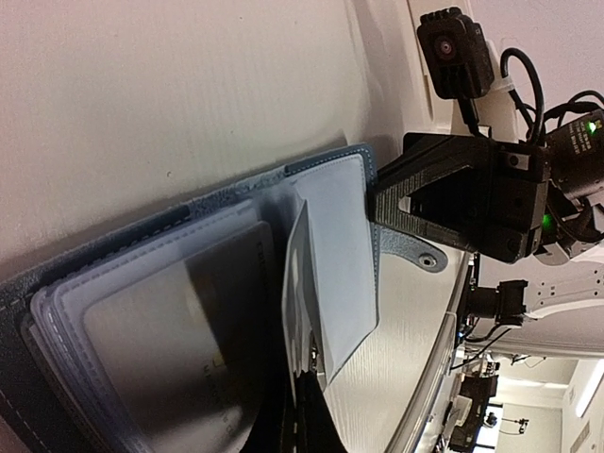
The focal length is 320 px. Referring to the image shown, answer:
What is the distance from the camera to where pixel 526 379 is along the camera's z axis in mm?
3400

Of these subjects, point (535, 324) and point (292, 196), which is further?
point (535, 324)

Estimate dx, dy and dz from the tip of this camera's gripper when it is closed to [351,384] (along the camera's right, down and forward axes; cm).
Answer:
(3.5, 4.3, 7.8)

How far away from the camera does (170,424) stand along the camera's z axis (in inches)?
2.80

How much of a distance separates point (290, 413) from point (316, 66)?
5.03 inches

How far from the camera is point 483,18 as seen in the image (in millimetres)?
509

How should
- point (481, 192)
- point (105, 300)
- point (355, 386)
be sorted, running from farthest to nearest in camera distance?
point (355, 386) → point (481, 192) → point (105, 300)

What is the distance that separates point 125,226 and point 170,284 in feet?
0.057

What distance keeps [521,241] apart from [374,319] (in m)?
0.092

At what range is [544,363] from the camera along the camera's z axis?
10.389 feet

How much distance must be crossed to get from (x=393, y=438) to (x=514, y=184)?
28.7 centimetres

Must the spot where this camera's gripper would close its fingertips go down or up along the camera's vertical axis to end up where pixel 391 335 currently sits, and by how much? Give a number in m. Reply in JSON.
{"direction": "down", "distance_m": 0.033}

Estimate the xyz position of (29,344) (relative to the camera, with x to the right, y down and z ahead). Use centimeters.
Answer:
(-5.1, 2.4, 4.5)

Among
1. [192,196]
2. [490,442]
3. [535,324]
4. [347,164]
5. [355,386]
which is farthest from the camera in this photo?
[490,442]

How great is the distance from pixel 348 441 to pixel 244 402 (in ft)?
0.427

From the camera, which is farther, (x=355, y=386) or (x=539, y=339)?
(x=539, y=339)

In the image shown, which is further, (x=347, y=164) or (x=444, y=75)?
(x=444, y=75)

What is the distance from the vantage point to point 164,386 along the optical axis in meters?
0.071

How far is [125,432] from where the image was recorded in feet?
0.198

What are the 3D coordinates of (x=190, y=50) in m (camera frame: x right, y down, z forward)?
(-0.028, -0.046, 0.076)

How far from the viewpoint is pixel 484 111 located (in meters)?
0.163

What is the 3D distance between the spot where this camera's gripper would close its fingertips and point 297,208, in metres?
0.059

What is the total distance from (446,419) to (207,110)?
2.939ft

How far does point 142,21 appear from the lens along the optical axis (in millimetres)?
63

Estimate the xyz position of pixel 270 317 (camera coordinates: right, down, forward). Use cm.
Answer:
(-0.7, 3.1, 10.0)

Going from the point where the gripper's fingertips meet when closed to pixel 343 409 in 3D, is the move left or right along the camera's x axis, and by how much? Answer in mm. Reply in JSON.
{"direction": "right", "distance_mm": 30}

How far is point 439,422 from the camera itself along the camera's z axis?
0.552m
